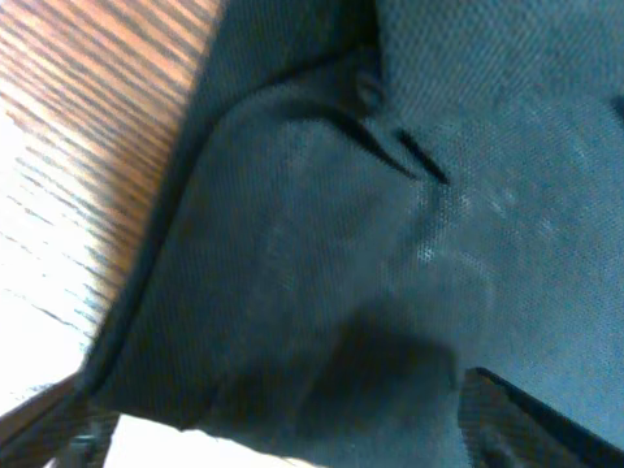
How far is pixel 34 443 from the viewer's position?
6.3 cm

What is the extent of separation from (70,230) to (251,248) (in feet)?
0.125

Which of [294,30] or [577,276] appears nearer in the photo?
[294,30]

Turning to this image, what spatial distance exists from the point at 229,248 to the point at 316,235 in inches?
0.75

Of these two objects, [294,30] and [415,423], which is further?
[415,423]

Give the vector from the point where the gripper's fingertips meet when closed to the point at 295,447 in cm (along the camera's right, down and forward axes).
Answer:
(0.1, 2.0, 1.2)

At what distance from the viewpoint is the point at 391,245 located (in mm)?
96

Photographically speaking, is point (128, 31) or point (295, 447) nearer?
point (128, 31)

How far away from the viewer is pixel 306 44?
3.31 inches

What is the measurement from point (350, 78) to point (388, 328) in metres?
0.057

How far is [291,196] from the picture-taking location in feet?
0.294

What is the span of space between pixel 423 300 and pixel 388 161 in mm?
34

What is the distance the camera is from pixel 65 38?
7.8 centimetres

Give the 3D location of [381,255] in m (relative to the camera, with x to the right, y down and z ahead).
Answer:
(0.016, 0.005, 0.096)

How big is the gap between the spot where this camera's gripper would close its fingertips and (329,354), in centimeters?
1.2

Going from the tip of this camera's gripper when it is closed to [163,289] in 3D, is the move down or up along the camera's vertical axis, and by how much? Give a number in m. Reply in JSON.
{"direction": "up", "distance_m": 0.022}

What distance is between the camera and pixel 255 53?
3.29 inches

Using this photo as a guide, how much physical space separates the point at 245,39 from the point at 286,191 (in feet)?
0.102

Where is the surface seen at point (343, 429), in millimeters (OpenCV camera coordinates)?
(8, 50, 108)

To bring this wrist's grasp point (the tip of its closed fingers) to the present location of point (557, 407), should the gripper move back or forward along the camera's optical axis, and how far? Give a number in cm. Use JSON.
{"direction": "forward", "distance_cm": 2.2}

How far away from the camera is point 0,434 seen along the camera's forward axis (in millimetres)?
59

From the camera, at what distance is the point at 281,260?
0.093m

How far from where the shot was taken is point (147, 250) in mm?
89

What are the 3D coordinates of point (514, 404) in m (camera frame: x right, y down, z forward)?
(0.036, 0.030, 0.075)

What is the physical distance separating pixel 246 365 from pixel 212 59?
0.067 m
